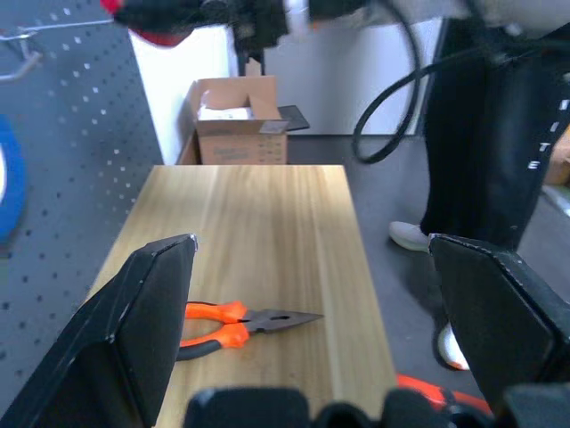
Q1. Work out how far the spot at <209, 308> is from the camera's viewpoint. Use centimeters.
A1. 33.2 cm

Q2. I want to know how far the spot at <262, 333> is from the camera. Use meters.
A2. 0.327 m

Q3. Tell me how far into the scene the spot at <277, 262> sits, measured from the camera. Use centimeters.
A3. 39.6 cm

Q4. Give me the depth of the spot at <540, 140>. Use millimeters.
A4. 821 mm

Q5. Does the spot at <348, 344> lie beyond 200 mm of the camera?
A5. yes

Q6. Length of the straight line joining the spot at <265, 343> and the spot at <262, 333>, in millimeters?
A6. 11 mm

